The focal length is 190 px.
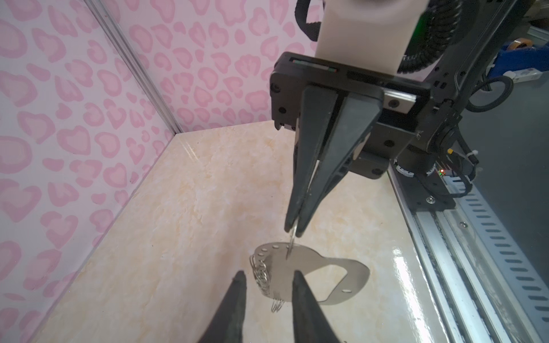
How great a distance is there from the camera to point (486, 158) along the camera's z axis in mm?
387

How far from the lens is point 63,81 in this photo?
48.0cm

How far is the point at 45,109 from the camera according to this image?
0.444m

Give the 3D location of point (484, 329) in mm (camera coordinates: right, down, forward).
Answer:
(275, 186, 242)

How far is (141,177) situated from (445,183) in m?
0.831

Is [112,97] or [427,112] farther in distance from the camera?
[112,97]

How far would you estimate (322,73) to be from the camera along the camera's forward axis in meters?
0.124

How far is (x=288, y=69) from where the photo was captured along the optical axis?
0.419ft

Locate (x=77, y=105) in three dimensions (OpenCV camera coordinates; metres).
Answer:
(-0.497, -0.161, 0.503)

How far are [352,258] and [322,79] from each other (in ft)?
1.008

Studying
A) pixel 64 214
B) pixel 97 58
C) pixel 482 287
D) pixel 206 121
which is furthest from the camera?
pixel 206 121

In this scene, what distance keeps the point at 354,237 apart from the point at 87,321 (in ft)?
1.743

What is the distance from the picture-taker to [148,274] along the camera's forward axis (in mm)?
405

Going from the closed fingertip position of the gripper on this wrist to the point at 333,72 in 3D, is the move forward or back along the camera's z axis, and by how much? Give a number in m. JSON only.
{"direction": "forward", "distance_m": 0.030}

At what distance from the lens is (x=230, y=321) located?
6.4cm

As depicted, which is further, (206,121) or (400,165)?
(206,121)

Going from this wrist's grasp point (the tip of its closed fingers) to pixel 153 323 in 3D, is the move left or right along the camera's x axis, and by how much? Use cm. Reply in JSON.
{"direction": "left", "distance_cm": 20.0}

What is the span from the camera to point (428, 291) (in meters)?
0.278

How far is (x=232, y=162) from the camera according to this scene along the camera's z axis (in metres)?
0.580

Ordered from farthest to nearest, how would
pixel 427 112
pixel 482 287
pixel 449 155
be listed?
pixel 449 155, pixel 482 287, pixel 427 112

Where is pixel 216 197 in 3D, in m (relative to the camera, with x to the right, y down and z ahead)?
(-0.133, 0.064, 0.504)

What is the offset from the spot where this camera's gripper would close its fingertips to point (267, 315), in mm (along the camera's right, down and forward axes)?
(1, 164, 212)

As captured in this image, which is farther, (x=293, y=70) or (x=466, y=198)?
(x=466, y=198)

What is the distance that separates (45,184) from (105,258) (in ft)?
0.673

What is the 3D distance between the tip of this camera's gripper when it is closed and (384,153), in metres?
0.120

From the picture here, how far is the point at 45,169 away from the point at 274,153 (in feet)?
1.777

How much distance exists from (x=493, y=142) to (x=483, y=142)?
0.015 meters
